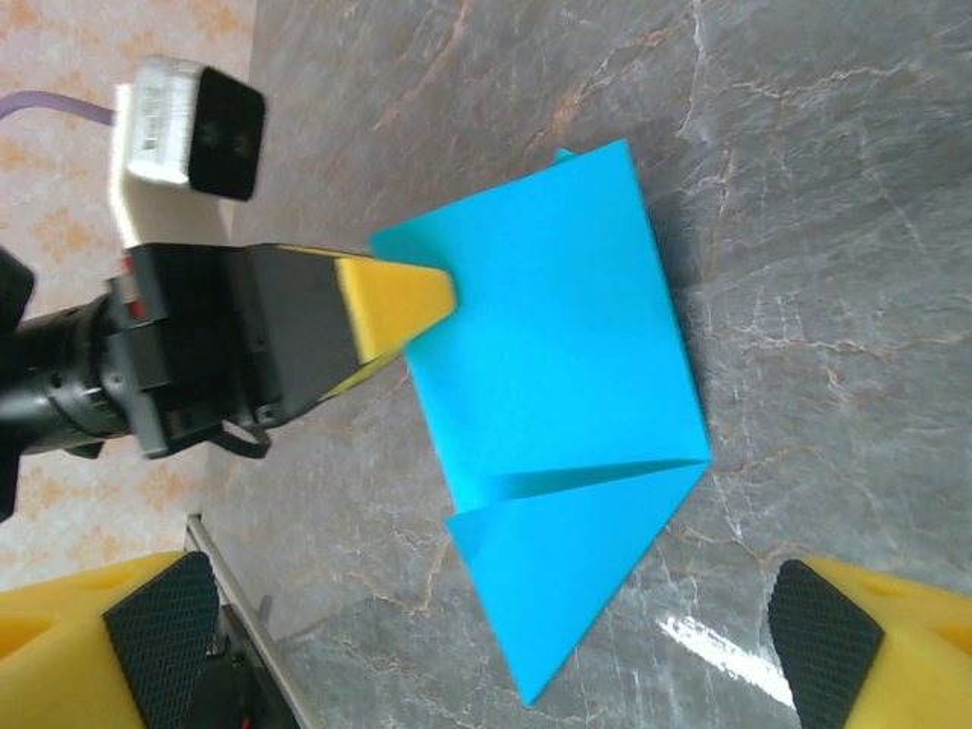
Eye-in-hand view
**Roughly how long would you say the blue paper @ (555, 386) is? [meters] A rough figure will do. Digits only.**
0.14

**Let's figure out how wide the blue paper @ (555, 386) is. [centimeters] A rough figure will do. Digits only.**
9

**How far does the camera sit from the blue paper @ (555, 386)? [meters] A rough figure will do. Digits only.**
0.20

